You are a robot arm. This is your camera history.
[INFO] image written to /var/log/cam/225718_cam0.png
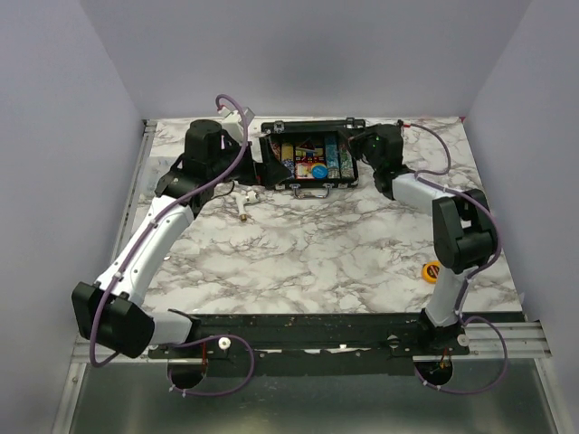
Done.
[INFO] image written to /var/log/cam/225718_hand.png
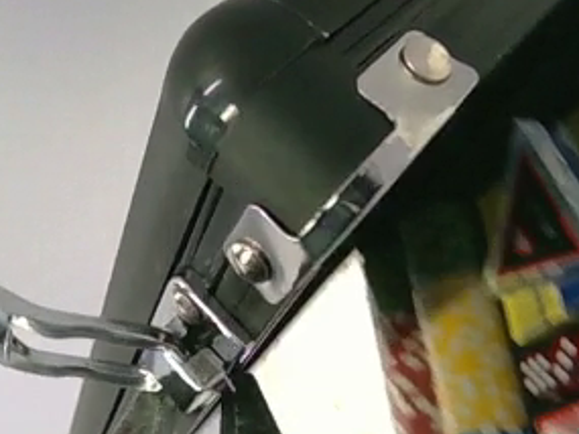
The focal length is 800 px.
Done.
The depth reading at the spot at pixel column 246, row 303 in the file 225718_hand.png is 5.0in.
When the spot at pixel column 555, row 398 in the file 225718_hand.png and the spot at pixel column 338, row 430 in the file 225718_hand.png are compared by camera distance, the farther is the spot at pixel column 338, row 430 in the file 225718_hand.png.
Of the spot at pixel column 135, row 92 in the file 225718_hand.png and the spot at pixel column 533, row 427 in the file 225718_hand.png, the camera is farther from the spot at pixel column 135, row 92 in the file 225718_hand.png.
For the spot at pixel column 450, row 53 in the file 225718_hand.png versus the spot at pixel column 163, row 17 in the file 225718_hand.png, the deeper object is the spot at pixel column 163, row 17 in the file 225718_hand.png.
